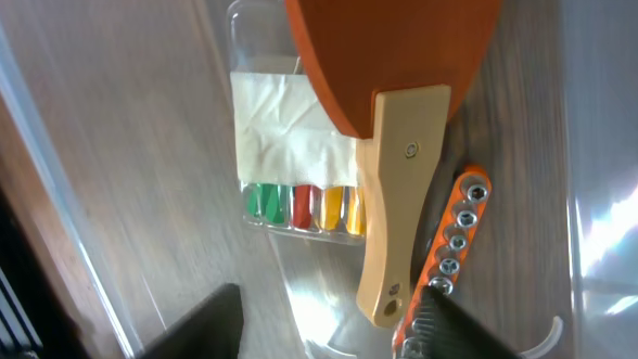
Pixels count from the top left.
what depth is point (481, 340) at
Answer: Somewhere near 0.064 m.
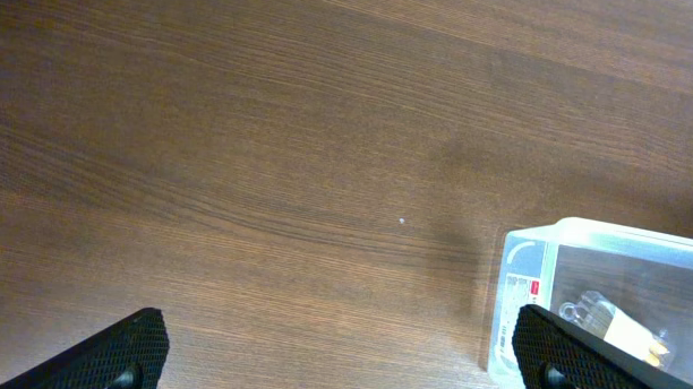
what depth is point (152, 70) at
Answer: Somewhere near 0.393 m.
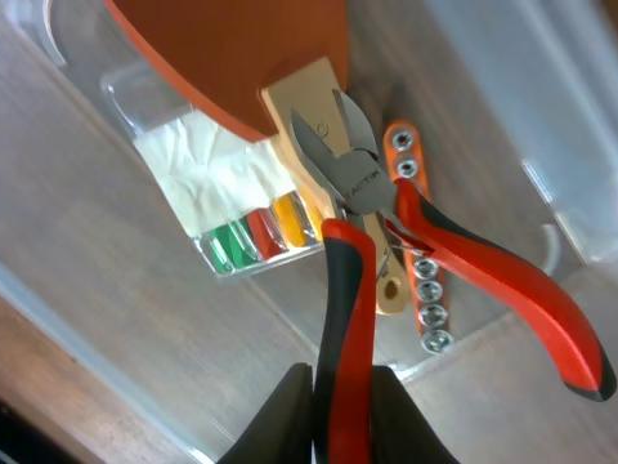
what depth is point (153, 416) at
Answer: Somewhere near 0.299 m.
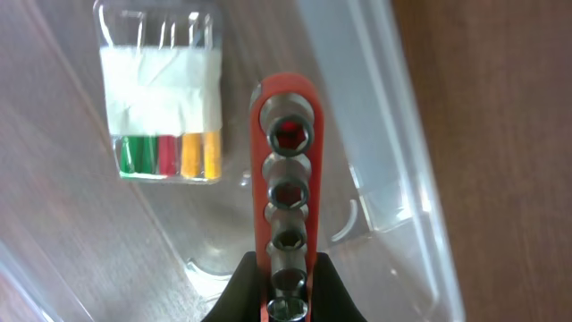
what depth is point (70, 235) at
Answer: Somewhere near 0.229 m.
